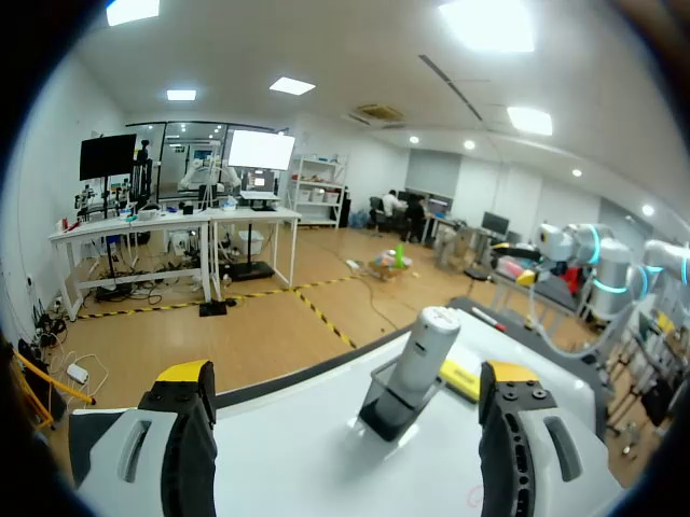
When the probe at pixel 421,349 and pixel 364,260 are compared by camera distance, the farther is pixel 364,260.
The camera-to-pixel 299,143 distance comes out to 4.21 metres.
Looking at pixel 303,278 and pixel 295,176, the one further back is pixel 295,176.
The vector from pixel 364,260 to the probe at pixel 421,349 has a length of 3.22 metres.
